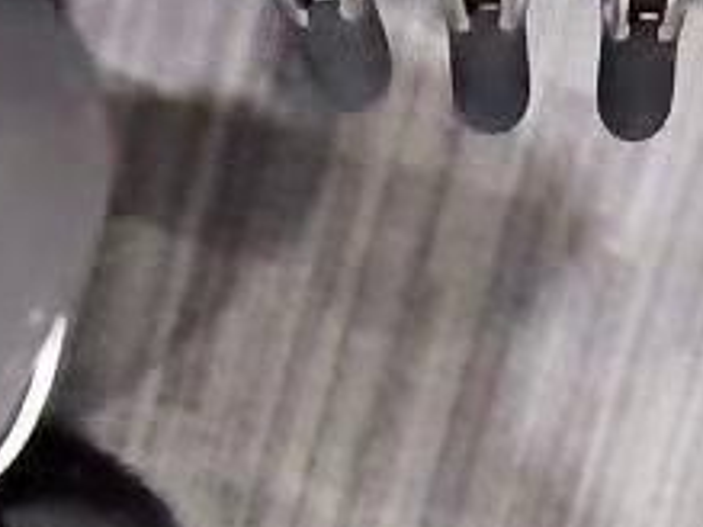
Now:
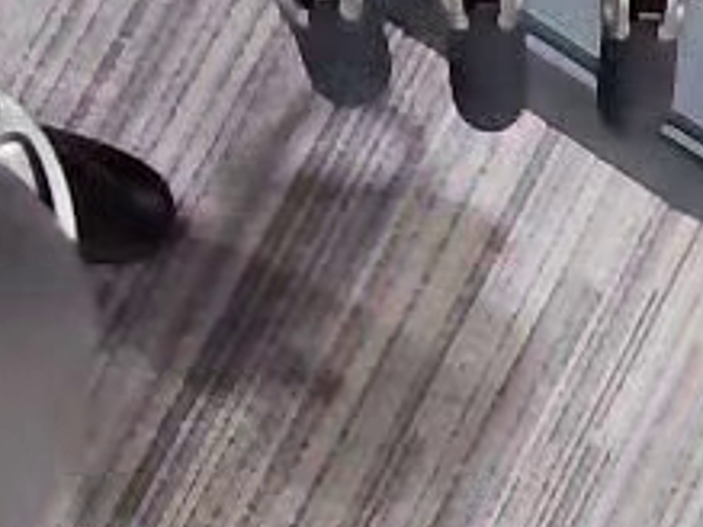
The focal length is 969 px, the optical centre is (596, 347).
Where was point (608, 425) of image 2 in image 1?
[625, 232]
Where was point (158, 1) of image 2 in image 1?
out of view
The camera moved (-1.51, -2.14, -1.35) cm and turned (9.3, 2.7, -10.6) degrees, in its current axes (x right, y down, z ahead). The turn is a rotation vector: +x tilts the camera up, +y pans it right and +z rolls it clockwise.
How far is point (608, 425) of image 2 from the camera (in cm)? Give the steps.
Same point in image 1: (625, 232)
Lens distortion: small
Corrected for the turn = (625, 232) rotated by (-9.3, -2.7, 10.6) degrees = (585, 392)
Shift in y = 392 - 425 = -33 px
Pixels from centre = 392 - 347 = 45 px
Depth = (focal length * move down - pixels from centre * move ahead) / shift = (969 * (-2.14) - 45 * (-1.35)) / (-33) = (-2073.66 - (-60.75)) / (-33) = -2012.91 / (-33) = 61.0 cm
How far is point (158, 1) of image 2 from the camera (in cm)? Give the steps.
Same point in image 1: out of view, so can't triangulate
Depth by eye: about 51.8 cm
